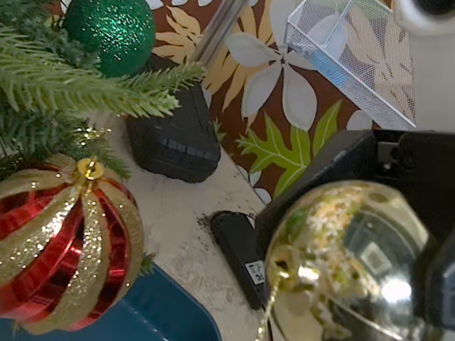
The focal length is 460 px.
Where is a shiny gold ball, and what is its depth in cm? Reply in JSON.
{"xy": [350, 238], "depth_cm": 12.8}
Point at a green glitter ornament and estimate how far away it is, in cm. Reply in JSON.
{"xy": [107, 18], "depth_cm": 27.9}
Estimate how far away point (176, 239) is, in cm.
66.8
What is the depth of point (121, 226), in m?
0.202
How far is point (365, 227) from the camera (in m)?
0.129
